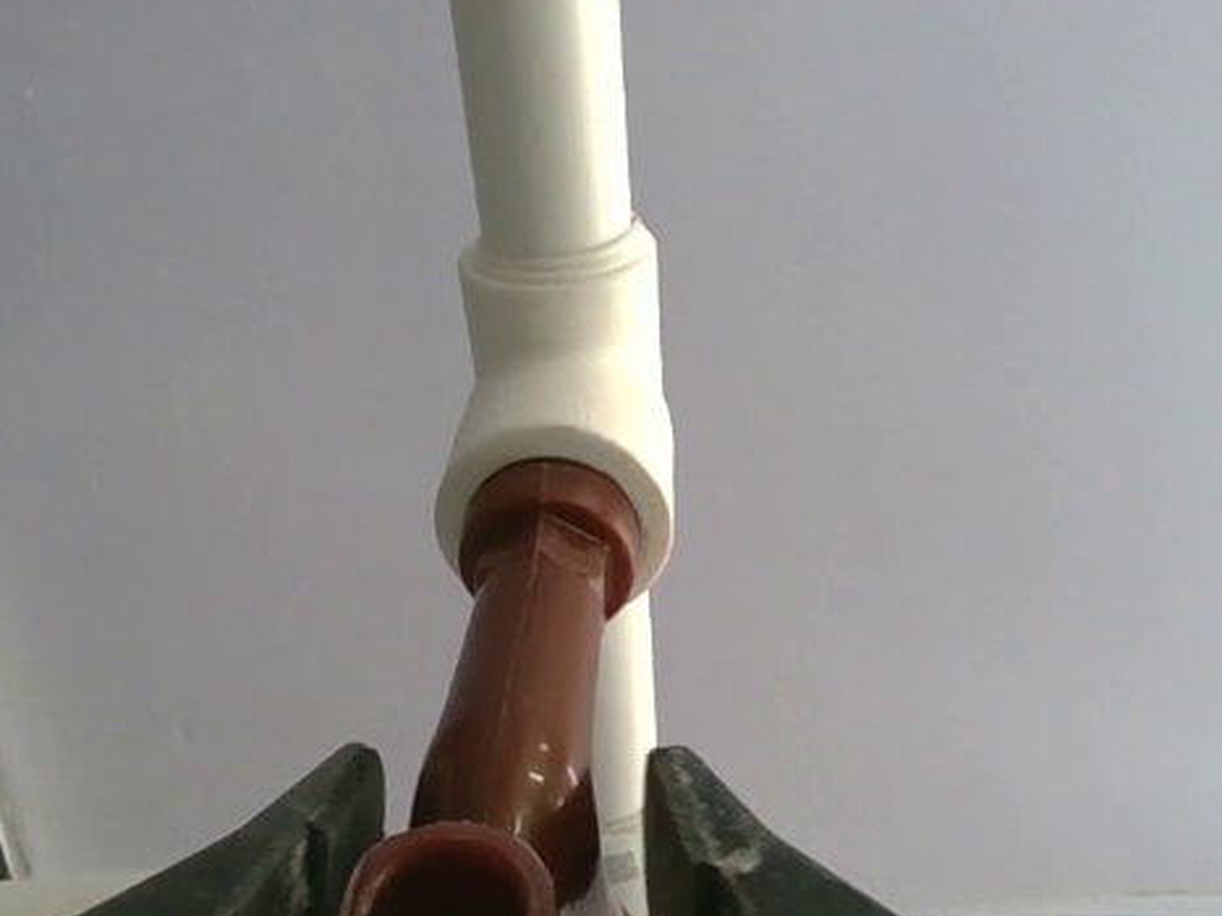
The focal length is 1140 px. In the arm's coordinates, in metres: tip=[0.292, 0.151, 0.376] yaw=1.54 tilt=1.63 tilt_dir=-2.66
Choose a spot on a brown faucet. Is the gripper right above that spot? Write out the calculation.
Brown faucet: pixel (535, 645)
Going straight down, the gripper lands: left of the image
Error right in the image ≈ -0.016 m (measured parallel to the ground, though from here the point appears right of the landing spot)
Error up in the image ≈ 0.001 m
Image right, in the arm's axes = (cos(yaw), sin(yaw)) = (cos(1.54), sin(1.54)) = (0.031, 1.000)
Image up, in the arm's axes = (-sin(yaw), cos(yaw)) = (-1.000, 0.031)
Move = error right * image right + error up * image up = -0.016 * (0.031, 1.000) + 0.001 * (-1.000, 0.031) = (-0.001, -0.016) m
Goal = tip + move = (0.292, 0.151) + (-0.001, -0.016) = (0.291, 0.135) m
Length of the move = sqrt((-0.001)^2 + (-0.016)^2) = 0.016 m
Lined up (within 0.02 m)? 0.016 < 0.02, so yes
